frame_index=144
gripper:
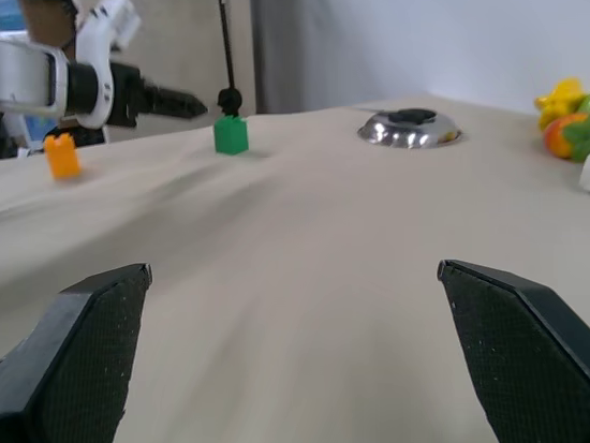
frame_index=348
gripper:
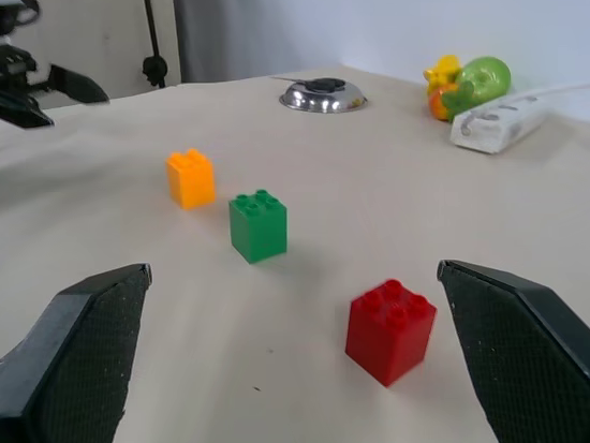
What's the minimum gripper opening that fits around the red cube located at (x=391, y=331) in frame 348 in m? 0.051 m.
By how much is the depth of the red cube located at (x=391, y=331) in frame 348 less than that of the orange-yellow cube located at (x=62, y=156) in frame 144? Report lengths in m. 0.281 m.
